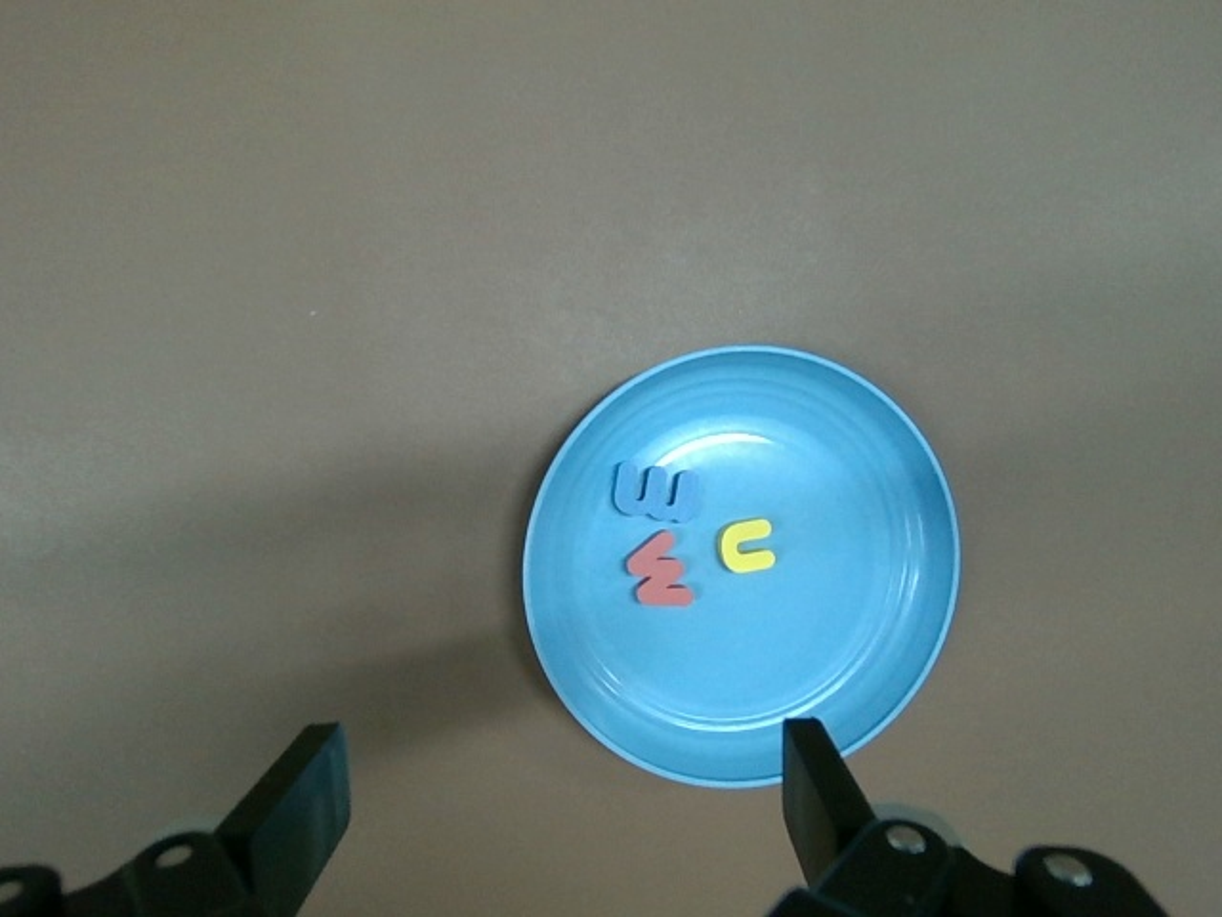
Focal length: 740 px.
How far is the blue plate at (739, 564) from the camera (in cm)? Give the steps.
True span ≈ 19.6 cm
Edge pixels: (536, 645), (946, 483)
Span in the image = √((946 - 536)² + (645 - 483)²) = 441 px
Distance from the camera = focal length × true span / span in the image = 740 × 19.6 / 441 = 32.9 cm
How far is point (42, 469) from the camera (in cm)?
31.0
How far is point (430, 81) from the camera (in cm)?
31.9
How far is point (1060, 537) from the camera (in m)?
0.367
